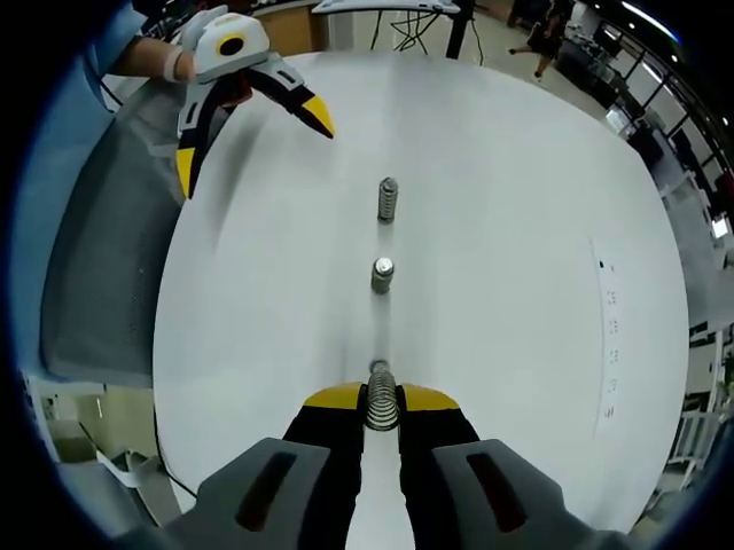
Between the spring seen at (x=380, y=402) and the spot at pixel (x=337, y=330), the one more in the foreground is the spring seen at (x=380, y=402).
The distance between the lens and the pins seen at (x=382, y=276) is 162 millimeters.
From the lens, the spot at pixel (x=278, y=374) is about 193 millimeters away.
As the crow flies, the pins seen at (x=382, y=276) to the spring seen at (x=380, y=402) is 85 millimeters.
